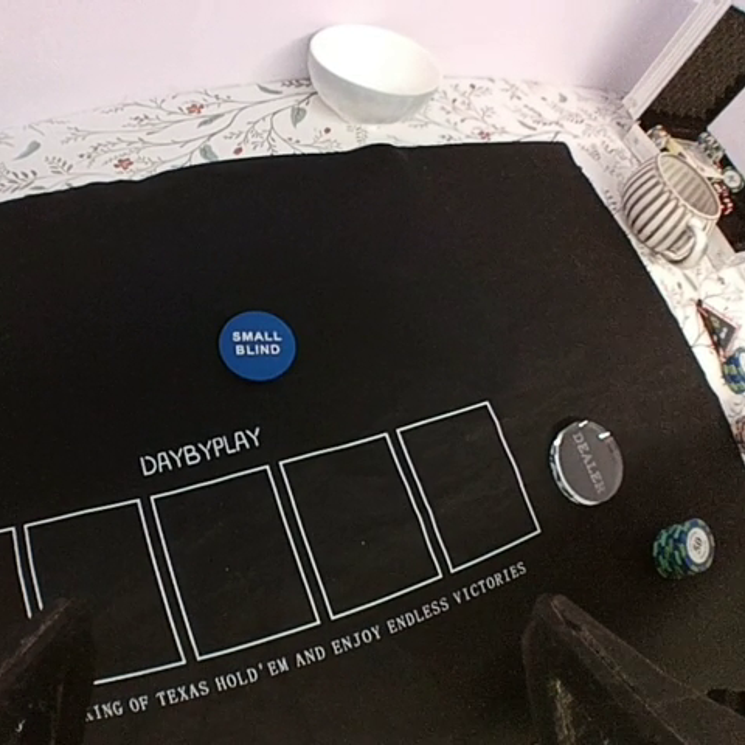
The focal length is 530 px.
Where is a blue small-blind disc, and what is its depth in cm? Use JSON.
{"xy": [256, 346], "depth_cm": 33.5}
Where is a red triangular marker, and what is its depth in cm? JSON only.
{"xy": [713, 325], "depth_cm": 42.1}
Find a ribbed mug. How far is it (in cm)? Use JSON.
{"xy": [666, 207], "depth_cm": 39.9}
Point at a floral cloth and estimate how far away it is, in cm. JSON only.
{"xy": [3, 148], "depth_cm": 38.5}
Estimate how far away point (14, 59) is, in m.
0.340
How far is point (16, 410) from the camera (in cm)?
29.2
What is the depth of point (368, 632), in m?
0.270
